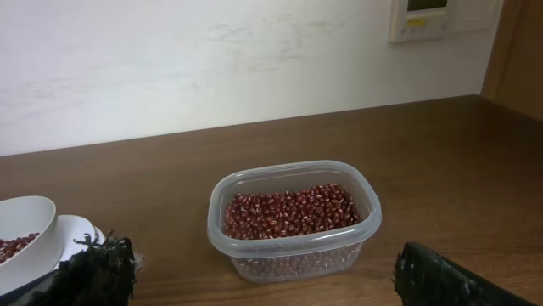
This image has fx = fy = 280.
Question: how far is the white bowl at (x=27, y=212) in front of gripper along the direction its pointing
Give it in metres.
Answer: The white bowl at (x=27, y=212): 0.169 m.

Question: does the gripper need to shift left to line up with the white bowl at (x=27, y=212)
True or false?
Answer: True.

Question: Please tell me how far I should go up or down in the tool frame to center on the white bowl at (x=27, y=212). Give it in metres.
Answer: The gripper should go 0.110 m down.

